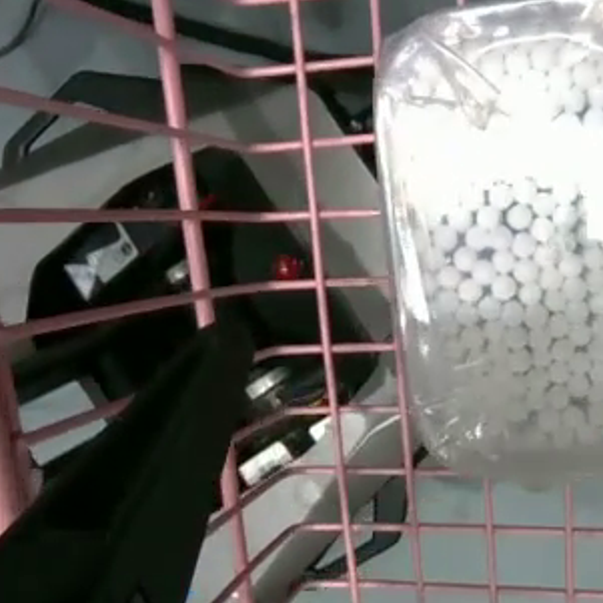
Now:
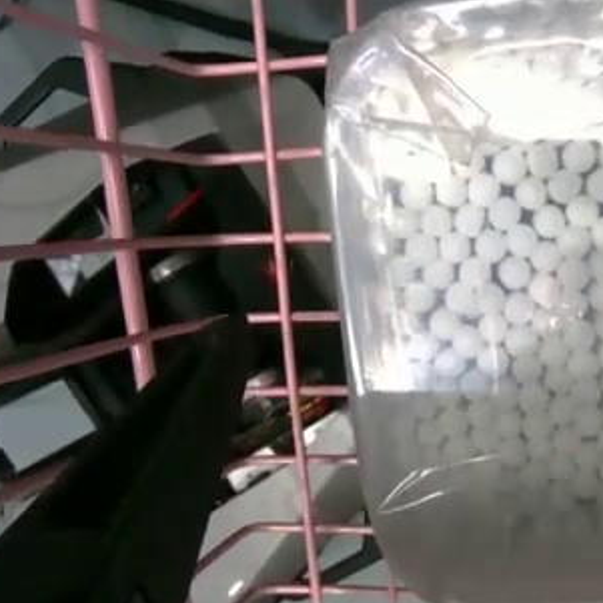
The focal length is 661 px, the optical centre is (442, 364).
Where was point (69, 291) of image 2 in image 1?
[86, 294]
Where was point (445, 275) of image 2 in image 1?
[464, 210]
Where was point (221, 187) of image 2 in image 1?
[233, 191]
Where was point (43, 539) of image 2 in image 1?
on the gripper
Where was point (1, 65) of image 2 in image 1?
[16, 81]
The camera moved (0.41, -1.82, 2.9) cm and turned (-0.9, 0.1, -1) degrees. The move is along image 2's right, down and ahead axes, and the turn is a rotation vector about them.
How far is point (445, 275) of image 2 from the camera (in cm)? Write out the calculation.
Match in image 1: (464, 210)
Lens distortion: small
With the camera's turn undone = (464, 210) rotated by (0.9, -0.1, 1) degrees = (466, 199)
Parallax in y = 199 - 275 = -76 px
Pixels from centre = 199 - 364 = -165 px
Depth = (focal length · move down - pixels from centre · move ahead) / parallax = (661 · (-1.82) - (-165) · 2.9) / (-76) = (-1203.02 - (-478.5)) / (-76) = -724.52 / (-76) = 9.5 cm
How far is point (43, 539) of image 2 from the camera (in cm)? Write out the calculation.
Match in image 1: it moves with the camera, so can't triangulate
Estimated depth ≈ 7.6 cm
